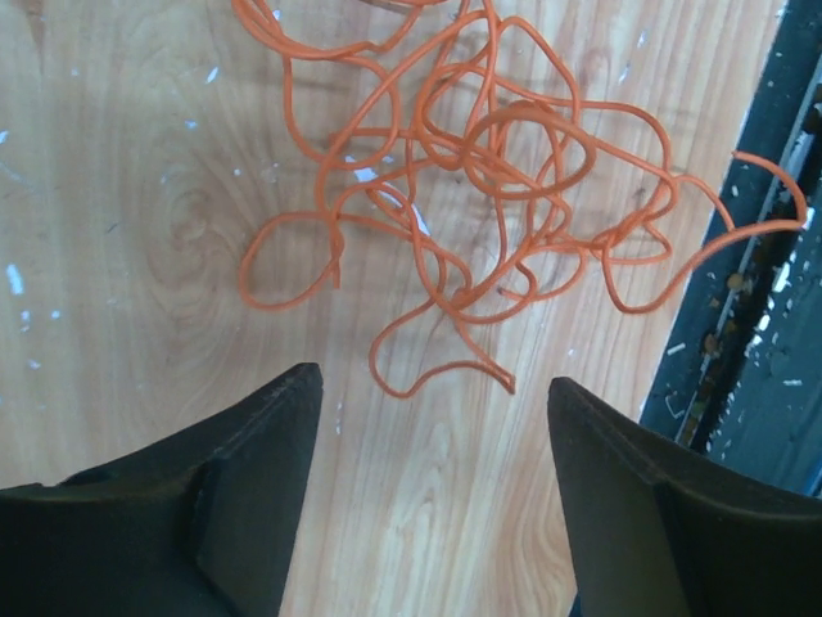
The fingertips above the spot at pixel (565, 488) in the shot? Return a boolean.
true

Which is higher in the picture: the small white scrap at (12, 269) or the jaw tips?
the small white scrap at (12, 269)

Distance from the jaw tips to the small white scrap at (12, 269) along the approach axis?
0.022 m

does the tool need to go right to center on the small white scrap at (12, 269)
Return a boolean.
false

